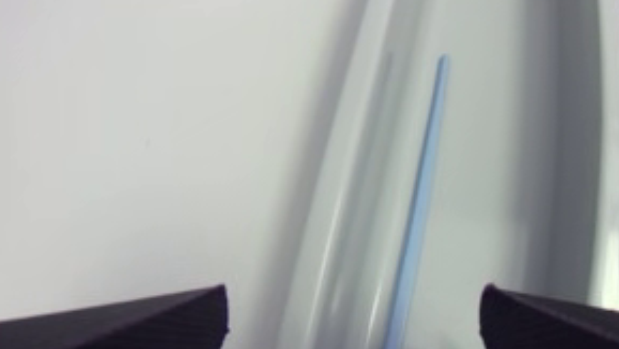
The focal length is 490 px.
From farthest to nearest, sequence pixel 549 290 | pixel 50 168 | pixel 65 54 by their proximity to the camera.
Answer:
pixel 65 54, pixel 50 168, pixel 549 290

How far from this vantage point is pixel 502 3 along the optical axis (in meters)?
0.22

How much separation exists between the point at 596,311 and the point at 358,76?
103 mm

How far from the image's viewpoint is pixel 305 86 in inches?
8.46

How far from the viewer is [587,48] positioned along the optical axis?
0.15 m

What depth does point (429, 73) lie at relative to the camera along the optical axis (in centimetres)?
20.5

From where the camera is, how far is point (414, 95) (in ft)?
0.65

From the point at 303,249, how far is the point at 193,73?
5.11 inches

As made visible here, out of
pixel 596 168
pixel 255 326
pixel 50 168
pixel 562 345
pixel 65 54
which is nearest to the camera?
pixel 562 345

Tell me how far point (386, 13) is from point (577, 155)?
0.08 metres

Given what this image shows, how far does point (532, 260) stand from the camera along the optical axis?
163 millimetres

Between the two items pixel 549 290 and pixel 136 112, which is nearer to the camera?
pixel 549 290

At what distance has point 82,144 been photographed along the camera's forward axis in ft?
0.74

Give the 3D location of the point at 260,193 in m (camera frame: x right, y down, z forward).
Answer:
(-0.020, 0.008, 0.197)

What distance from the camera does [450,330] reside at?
16.1cm

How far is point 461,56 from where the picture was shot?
207 mm

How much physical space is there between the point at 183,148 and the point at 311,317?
11.3 centimetres

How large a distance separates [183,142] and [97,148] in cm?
4.8

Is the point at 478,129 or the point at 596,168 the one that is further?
the point at 478,129

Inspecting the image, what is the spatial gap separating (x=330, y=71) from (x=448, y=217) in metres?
0.09

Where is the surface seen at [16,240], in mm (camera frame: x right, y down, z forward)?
(-148, 33, 211)

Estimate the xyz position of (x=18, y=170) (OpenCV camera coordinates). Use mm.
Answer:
(-157, -2, 229)
